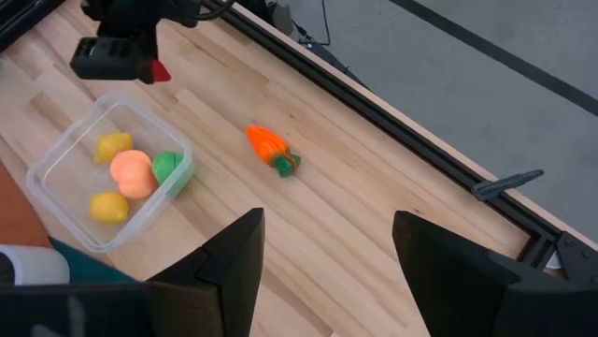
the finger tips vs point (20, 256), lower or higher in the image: higher
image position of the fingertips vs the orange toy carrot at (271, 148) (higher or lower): lower
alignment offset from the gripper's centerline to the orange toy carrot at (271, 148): 4.5 cm to the left, 5.9 cm down
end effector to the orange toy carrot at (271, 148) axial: 29.8 cm
